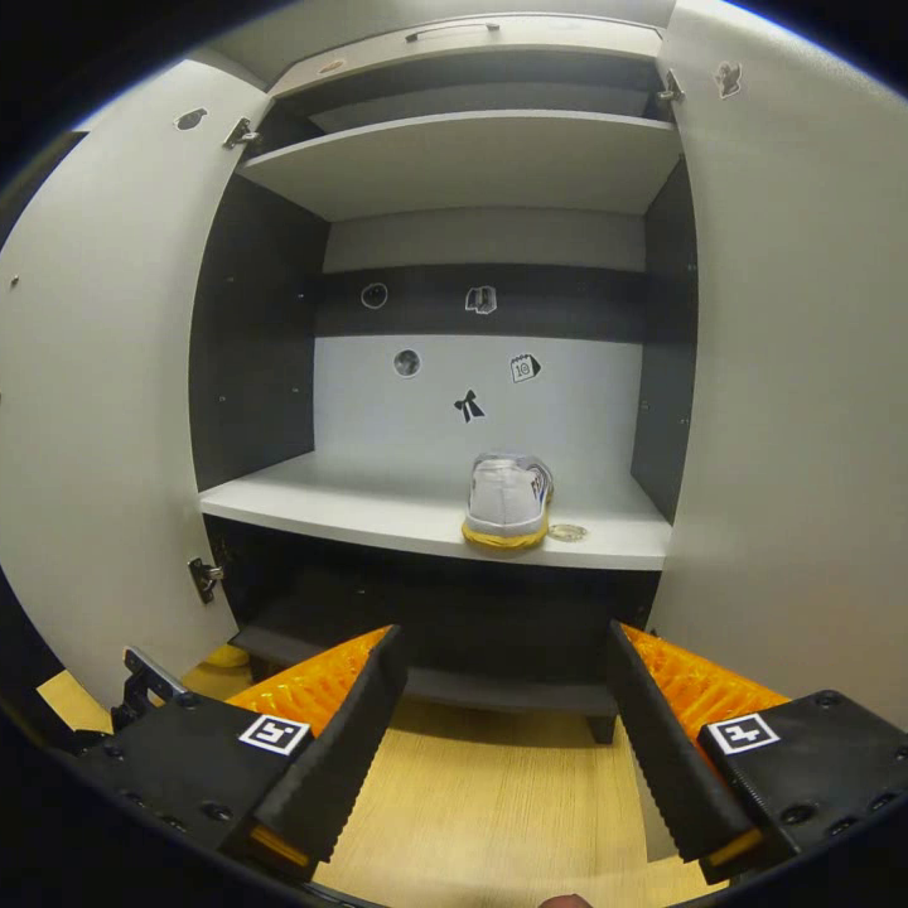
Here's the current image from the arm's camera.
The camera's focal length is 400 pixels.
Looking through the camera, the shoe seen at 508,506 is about 30.2 centimetres away.
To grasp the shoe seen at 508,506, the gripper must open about 6.1 centimetres.
